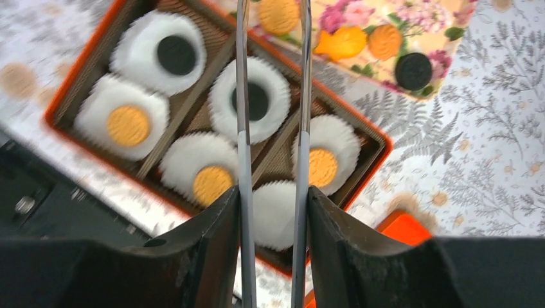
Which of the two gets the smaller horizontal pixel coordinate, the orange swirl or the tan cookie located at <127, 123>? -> The tan cookie
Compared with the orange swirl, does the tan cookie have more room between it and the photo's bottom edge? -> No
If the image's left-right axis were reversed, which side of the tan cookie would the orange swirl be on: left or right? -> Left
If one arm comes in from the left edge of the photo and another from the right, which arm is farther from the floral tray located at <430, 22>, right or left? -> Left
